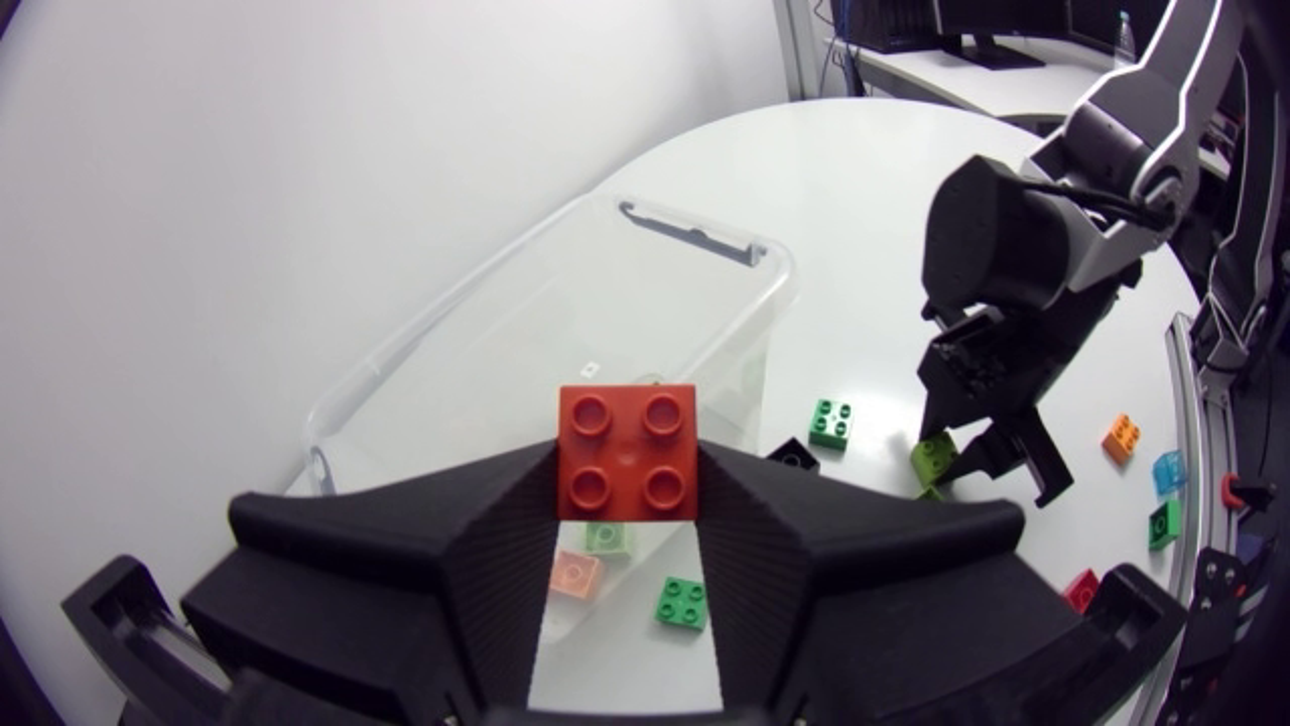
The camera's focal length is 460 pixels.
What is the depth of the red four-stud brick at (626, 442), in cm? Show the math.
Real span ≈ 3.1 cm
Opposite edges: (626, 384), (626, 521)
Span in the image = 521 - 384 = 137 px
Distance = focal length × real span / span in the image = 460 × 3.1 / 137 = 10.4 cm
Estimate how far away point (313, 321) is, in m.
0.469
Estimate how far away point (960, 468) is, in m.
0.232
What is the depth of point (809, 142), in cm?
67.3
